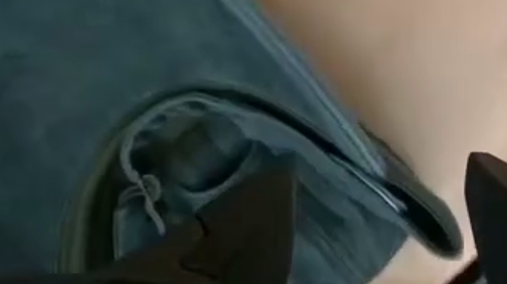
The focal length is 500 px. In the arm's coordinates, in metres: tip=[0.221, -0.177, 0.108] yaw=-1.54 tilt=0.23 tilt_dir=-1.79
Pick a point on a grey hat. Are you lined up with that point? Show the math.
Grey hat: at (96, 89)
Where the gripper would land: (297, 51)
Error right in the image ≈ -0.081 m
Error up in the image ≈ -0.023 m
Image right, in the arm's axes = (cos(yaw), sin(yaw)) = (cos(-1.54), sin(-1.54)) = (0.031, -1.000)
Image up, in the arm's axes = (-sin(yaw), cos(yaw)) = (1.000, 0.031)
Move = error right · image right + error up · image up = -0.081 · (0.031, -1.000) + (-0.023) · (1.000, 0.031) = (-0.026, 0.080) m
Target = tip + move = (0.221, -0.177) + (-0.026, 0.080) = (0.195, -0.097) m
Distance to move = √((-0.026)² + 0.080²) = 0.084 m
Lined up (within 0.02 m)? 0.084 ≥ 0.02, so no
